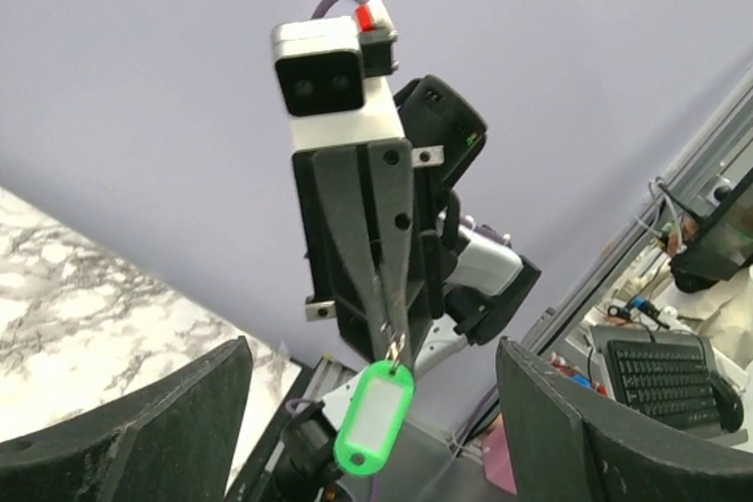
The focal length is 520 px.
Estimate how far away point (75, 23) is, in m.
0.793
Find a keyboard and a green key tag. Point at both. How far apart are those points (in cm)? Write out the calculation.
Keyboard: pixel (659, 378), depth ≈ 73.7 cm
Green key tag: pixel (383, 395), depth ≈ 18.9 cm
Difference in the image plane ≈ 39.5 cm
Depth difference = 73.7 - 18.9 = 54.8 cm
Distance = √(difference in the image plane² + depth difference²) = √(39.5² + 54.8²) = 67.6 cm
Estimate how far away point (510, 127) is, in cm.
75.2
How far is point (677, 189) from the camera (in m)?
0.712
